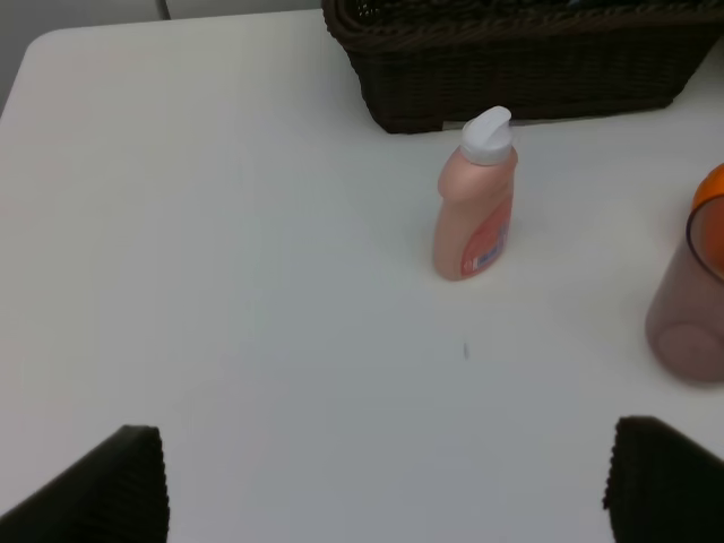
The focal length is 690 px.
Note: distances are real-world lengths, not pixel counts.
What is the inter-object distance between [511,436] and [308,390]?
0.13 m

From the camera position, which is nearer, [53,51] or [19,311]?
[19,311]

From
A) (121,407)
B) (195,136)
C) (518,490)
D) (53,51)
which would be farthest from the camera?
(53,51)

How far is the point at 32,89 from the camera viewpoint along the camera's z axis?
646 millimetres

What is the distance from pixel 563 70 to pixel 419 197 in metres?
0.14

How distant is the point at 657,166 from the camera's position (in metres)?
0.53

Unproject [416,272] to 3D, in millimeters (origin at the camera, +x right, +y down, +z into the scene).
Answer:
(40, 3, 485)

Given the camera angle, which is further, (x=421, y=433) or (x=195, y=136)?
(x=195, y=136)

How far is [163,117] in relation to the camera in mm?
609

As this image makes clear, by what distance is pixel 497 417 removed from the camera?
41.4cm

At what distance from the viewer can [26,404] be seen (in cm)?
44.3

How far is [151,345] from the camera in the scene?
46.3 centimetres

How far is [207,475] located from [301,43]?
0.42 m

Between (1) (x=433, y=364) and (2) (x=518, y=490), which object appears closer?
(2) (x=518, y=490)

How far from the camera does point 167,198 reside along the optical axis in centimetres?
54.7

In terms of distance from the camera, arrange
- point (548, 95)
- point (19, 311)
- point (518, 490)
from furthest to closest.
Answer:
point (548, 95)
point (19, 311)
point (518, 490)

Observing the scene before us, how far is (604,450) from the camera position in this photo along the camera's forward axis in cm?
39.7

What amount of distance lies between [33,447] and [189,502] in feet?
0.36

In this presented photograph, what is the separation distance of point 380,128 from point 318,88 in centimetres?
8.0

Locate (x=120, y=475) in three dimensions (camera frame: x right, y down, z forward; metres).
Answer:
(-0.035, 0.031, 0.102)

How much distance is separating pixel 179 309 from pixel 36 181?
19.3 cm

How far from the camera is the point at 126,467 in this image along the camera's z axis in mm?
104

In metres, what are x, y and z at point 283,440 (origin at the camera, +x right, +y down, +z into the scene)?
(-0.046, 0.104, 0.414)
